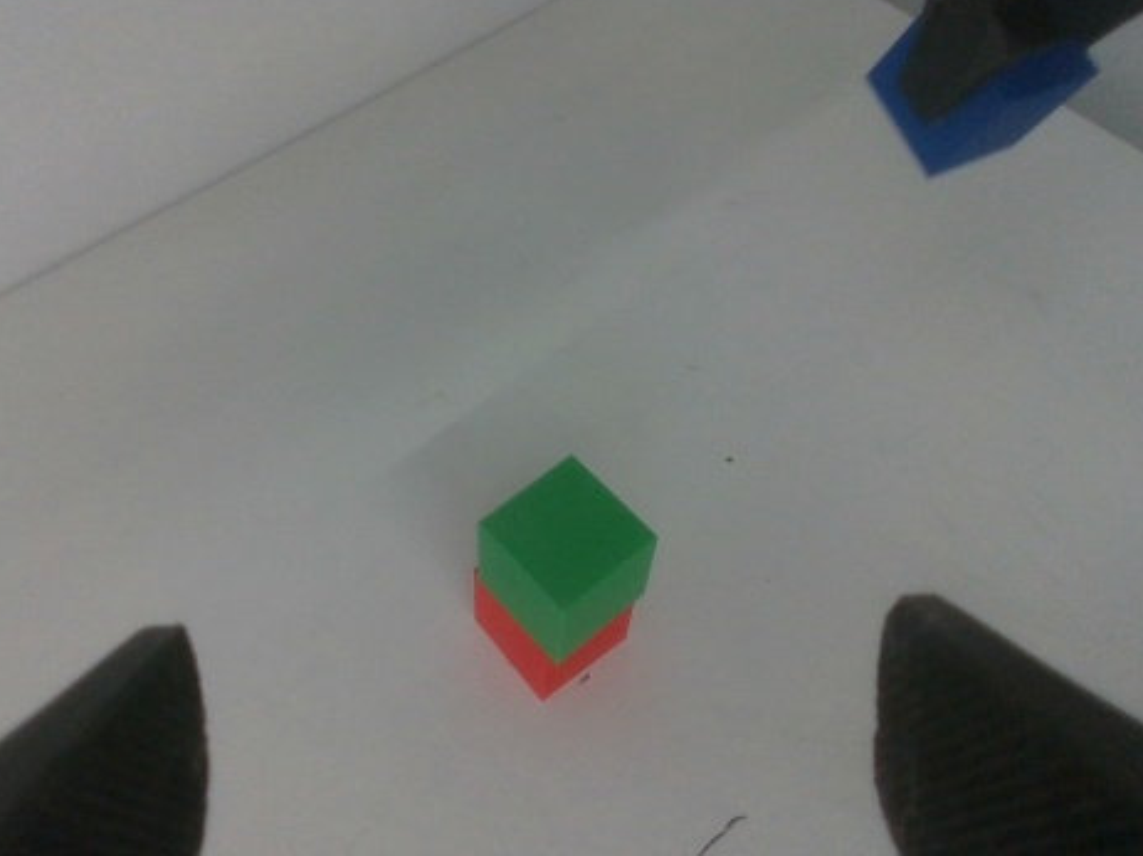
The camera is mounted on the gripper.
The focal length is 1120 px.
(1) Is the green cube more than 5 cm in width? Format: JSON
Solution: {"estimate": true}
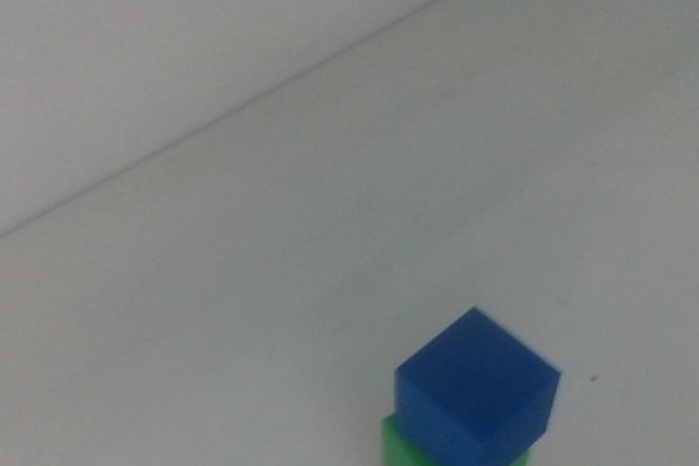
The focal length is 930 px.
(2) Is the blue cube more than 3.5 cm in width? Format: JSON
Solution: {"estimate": true}
